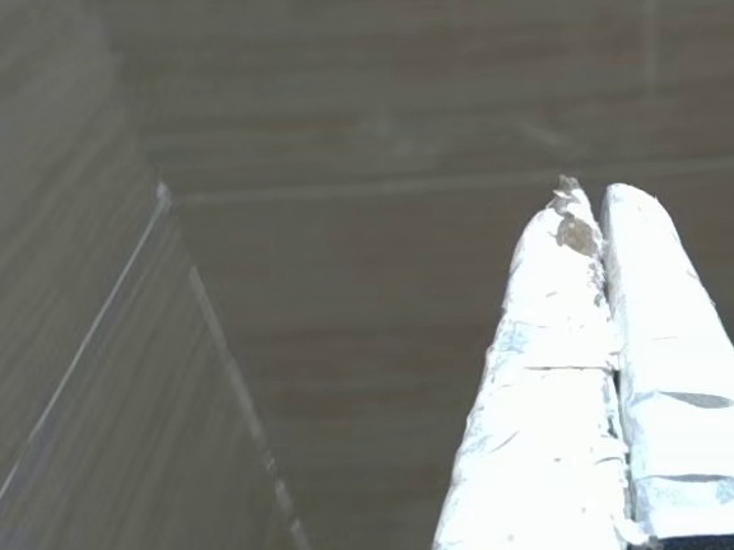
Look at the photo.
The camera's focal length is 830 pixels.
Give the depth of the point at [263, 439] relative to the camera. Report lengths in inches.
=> 20.9 in.
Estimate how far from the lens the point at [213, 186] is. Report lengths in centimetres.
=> 41.3 cm.
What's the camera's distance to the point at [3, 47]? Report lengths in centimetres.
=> 31.9 cm.
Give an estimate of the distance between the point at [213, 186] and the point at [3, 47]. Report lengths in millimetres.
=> 116 mm.
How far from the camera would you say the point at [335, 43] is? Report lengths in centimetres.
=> 36.2 cm.
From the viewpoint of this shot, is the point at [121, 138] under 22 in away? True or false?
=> True.
